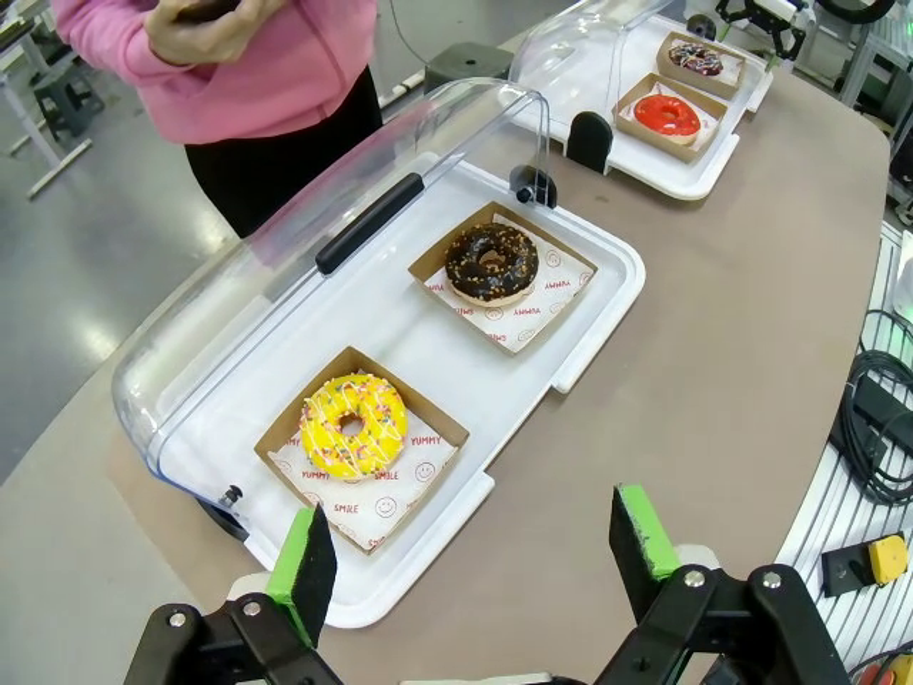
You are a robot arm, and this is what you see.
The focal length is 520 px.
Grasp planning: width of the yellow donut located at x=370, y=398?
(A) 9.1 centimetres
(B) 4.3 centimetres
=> A
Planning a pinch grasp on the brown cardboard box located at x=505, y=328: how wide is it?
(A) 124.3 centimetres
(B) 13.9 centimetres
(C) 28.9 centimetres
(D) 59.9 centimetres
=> B
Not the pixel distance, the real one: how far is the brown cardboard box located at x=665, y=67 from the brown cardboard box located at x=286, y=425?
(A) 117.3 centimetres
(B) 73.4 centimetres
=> B
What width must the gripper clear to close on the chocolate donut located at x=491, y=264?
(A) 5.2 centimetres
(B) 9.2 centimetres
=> B
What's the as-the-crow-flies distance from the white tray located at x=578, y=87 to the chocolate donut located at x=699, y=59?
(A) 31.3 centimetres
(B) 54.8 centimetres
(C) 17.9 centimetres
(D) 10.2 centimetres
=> A
